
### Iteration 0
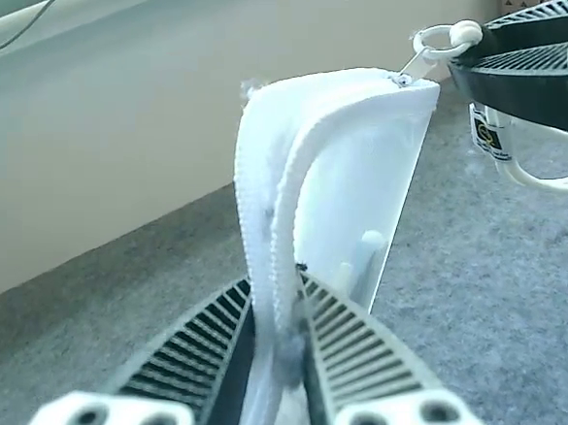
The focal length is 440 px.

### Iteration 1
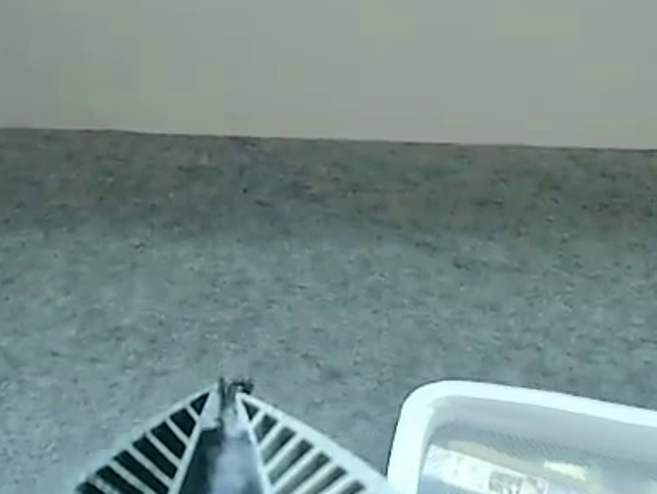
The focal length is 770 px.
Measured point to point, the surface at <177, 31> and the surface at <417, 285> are 21.4 centimeters apart.
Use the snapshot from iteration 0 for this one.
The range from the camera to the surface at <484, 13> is 83.1 centimeters.
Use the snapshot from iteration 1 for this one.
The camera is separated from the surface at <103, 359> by 33.5 centimeters.
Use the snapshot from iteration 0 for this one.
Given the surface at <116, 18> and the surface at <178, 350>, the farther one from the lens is the surface at <116, 18>.
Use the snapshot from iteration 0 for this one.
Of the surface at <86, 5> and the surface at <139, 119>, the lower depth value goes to the surface at <86, 5>.
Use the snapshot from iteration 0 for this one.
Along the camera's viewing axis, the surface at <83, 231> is 66.7 centimeters out.
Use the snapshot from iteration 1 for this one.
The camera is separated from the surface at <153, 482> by 10.5 centimeters.
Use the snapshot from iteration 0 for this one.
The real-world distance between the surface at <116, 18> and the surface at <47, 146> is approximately 19.3 centimeters.
